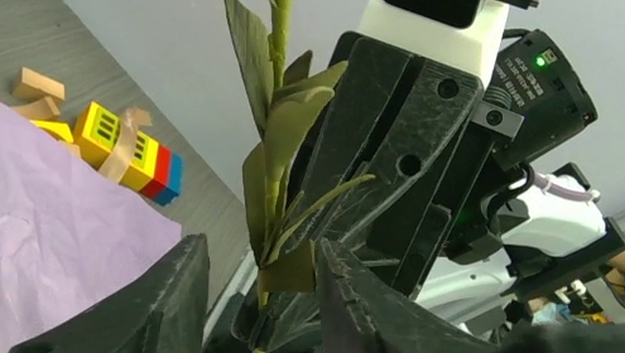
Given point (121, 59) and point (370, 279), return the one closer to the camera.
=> point (370, 279)
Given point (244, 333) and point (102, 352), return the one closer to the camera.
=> point (102, 352)
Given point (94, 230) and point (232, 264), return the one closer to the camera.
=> point (94, 230)
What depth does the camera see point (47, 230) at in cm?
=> 49.0
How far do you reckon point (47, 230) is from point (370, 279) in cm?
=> 46.0
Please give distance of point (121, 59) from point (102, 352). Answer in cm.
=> 78.6
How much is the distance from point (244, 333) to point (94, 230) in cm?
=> 42.7
